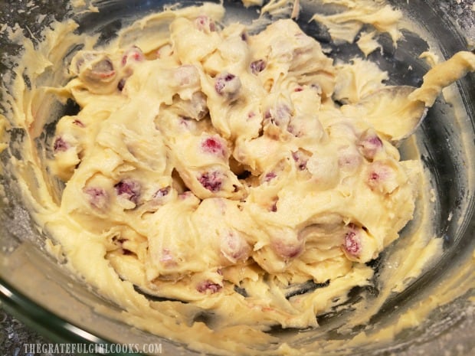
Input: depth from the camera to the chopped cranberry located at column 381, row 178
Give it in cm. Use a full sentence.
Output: The depth of the chopped cranberry located at column 381, row 178 is 30 centimeters.
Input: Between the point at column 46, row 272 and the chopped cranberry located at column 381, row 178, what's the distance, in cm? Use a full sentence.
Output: A string stretched from the point at column 46, row 272 to the chopped cranberry located at column 381, row 178 would measure 15 centimeters.
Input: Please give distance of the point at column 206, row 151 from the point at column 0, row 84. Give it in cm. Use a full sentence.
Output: The actual distance between the point at column 206, row 151 and the point at column 0, row 84 is close to 10 centimeters.
